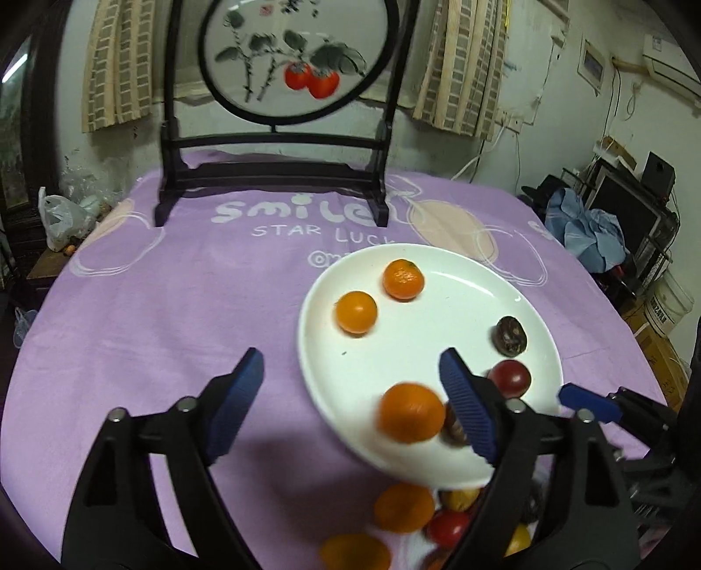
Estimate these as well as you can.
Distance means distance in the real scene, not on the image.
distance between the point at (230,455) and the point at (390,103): 44.9 centimeters.
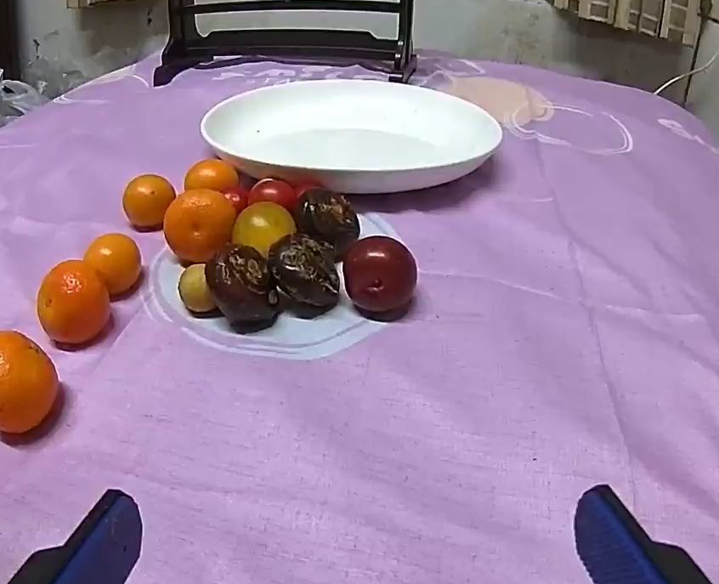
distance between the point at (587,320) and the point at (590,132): 34.4 centimeters.
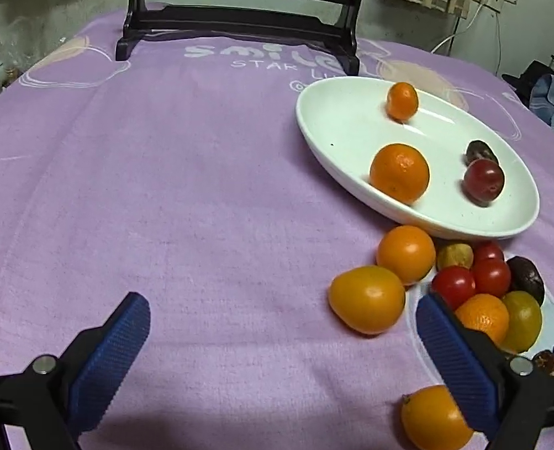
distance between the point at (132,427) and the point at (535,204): 34.3 centimeters.
